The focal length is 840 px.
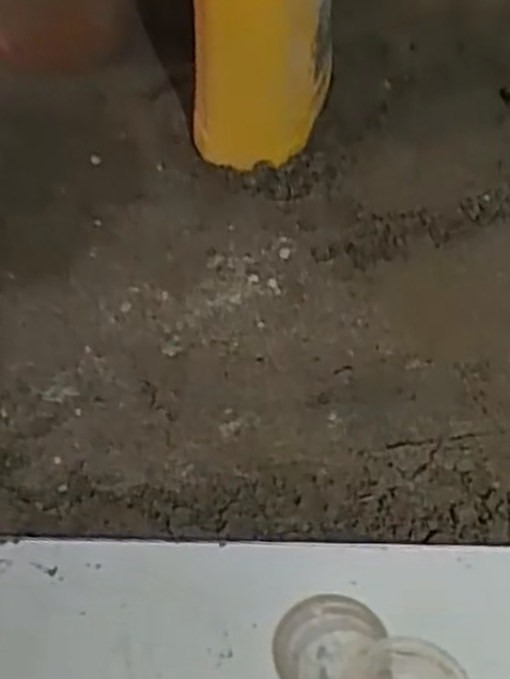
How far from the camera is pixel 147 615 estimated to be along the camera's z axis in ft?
1.77

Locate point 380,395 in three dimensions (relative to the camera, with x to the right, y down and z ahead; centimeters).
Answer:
(10.3, 4.6, 68.8)

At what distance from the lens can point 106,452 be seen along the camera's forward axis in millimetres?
657

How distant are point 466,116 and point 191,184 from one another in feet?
1.03

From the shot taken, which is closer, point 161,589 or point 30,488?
point 161,589

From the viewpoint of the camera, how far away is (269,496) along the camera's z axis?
624mm

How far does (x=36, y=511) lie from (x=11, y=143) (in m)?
0.46

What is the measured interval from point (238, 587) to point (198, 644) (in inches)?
1.88

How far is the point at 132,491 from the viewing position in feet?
2.06

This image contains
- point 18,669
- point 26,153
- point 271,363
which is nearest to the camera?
point 18,669

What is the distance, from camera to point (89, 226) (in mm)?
829

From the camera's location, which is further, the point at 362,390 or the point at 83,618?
the point at 362,390

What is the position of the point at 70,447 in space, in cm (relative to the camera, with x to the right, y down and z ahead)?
(-14.5, 8.6, 66.2)

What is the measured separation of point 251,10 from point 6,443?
462 mm

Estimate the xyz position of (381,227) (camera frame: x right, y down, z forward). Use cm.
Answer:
(11.8, -10.2, 80.1)

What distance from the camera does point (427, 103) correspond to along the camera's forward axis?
0.94 metres

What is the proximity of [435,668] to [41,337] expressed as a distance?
0.45 m

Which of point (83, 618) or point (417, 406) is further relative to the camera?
point (417, 406)

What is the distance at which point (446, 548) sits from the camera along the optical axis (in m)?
0.57

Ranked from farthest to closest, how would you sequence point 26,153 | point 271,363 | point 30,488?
point 26,153, point 271,363, point 30,488

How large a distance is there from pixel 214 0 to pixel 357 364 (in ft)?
1.28

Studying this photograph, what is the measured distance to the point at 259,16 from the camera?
2.769 ft

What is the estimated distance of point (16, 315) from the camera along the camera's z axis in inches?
29.88
